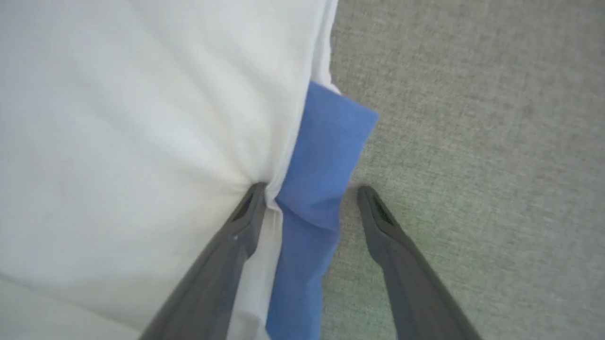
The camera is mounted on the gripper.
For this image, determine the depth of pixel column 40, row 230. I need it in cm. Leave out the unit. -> 10
